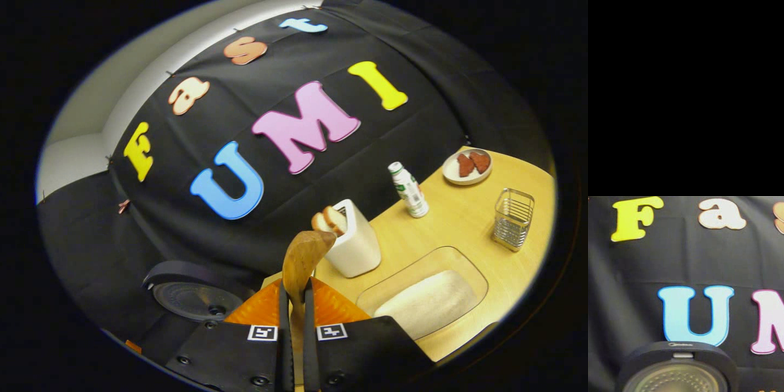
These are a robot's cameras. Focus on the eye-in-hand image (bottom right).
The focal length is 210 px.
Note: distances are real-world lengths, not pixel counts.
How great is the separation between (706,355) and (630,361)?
0.127 metres

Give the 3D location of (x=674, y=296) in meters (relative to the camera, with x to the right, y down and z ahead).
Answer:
(-0.054, 0.012, 0.939)

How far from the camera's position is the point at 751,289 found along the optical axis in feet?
3.016

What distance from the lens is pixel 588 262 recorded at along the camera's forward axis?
0.985 metres

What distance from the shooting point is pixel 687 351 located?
0.325m

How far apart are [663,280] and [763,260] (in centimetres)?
50.0

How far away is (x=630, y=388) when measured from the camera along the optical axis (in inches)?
12.82

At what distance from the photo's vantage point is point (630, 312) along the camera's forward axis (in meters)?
0.931

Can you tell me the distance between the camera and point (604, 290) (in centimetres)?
94.1

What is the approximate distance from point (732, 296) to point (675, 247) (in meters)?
0.378

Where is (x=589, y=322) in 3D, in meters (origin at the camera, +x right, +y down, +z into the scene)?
(-0.476, 0.153, 0.919)

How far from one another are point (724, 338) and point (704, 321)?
0.124 meters

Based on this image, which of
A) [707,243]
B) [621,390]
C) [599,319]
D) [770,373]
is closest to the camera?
[621,390]

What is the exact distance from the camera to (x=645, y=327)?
3.002 feet

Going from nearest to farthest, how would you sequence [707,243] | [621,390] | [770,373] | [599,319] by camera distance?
1. [621,390]
2. [770,373]
3. [599,319]
4. [707,243]

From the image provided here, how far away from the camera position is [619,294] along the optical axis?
950 millimetres

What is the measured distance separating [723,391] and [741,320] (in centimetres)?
56.7

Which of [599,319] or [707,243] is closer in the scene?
[599,319]

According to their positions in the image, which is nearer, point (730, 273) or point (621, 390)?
point (621, 390)

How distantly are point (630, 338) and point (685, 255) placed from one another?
522mm

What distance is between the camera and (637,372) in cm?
31.7

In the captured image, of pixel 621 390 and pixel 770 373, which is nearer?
pixel 621 390

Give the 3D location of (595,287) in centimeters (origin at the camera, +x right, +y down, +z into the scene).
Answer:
(-44.3, -4.4, 94.6)
